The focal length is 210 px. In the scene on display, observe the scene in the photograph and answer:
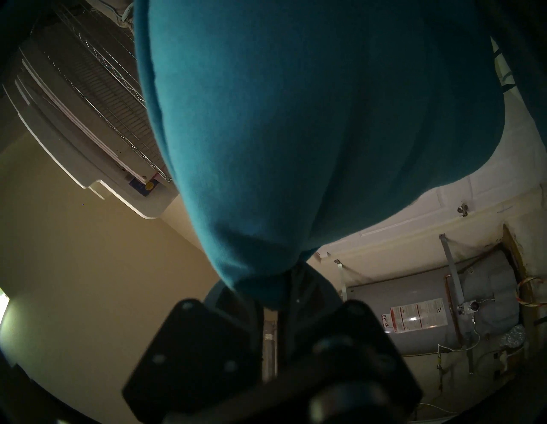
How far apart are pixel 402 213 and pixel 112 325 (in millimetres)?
2354

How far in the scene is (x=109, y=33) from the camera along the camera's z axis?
0.621 meters

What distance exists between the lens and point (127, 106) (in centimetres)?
85.6

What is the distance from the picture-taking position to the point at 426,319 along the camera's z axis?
1.235m

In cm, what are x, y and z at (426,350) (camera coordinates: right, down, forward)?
(108.7, 98.9, 121.7)

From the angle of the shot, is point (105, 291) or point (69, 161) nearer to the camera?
point (69, 161)

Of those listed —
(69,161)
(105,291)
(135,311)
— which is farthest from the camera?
(135,311)

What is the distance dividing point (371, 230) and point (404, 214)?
26.6 centimetres

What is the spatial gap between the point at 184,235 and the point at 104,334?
3.799ft

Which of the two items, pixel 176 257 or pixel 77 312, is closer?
pixel 77 312

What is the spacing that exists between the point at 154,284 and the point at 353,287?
1.853m

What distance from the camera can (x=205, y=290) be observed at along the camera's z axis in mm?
2169

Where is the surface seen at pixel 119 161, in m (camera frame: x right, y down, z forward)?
(-0.626, -0.200, 0.778)

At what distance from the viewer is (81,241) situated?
144.7cm

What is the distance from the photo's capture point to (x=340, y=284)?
6.563 feet

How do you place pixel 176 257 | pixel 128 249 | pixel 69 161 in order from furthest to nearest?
pixel 176 257
pixel 128 249
pixel 69 161

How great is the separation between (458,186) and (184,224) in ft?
7.361

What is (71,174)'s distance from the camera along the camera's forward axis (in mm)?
659

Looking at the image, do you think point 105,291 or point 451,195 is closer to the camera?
point 451,195

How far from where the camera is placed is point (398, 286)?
1.581 metres

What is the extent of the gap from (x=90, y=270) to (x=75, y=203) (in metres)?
0.573

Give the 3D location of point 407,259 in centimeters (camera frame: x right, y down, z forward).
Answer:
(108.8, 39.7, 158.0)

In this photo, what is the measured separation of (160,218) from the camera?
2.086m
